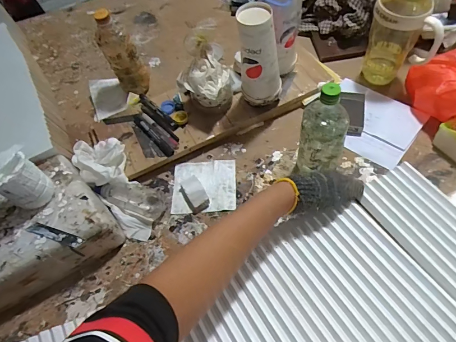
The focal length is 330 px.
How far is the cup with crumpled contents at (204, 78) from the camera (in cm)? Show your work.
Opposite edges: (187, 66), (230, 103)
Actual span ~ 11.7 cm
Apparent span = sqrt((230 - 187)**2 + (103 - 66)**2) = 57 px
Depth = focal length * actual span / apparent span = 330 * 11.7 / 57 = 67.7 cm
